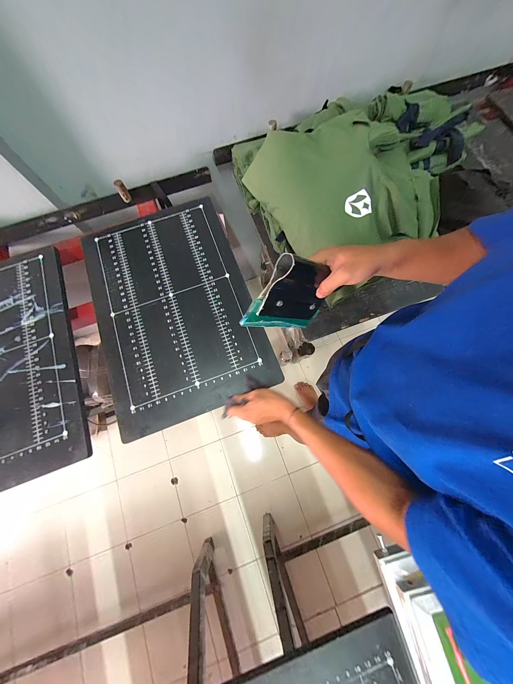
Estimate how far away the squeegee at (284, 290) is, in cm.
36.6
